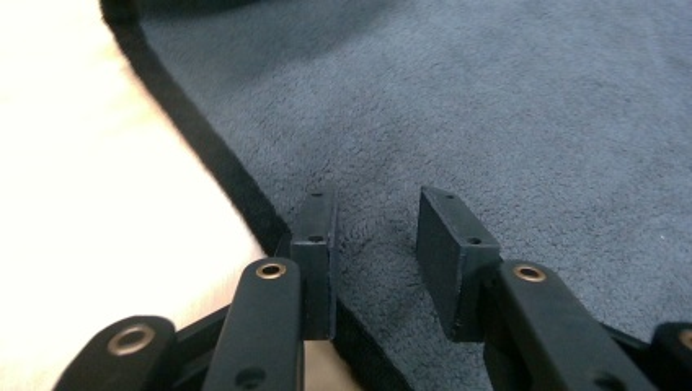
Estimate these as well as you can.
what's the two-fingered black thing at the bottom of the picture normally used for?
grabbing and holding things

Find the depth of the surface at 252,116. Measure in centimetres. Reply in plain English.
Measured from the camera, the surface at 252,116 is 15.8 cm away.

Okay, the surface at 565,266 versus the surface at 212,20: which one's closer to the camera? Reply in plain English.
Comparing the surface at 565,266 and the surface at 212,20, the smaller distance from the camera belongs to the surface at 565,266.

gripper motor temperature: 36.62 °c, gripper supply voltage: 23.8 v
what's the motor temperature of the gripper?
36.62 °c

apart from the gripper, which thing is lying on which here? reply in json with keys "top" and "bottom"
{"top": "blue-grey fabric with a black edge", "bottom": "pale surface"}

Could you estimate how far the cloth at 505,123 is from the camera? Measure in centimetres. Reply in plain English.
The z-distance from the camera to the cloth at 505,123 is 17.4 cm.

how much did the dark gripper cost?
can't tell from the photo

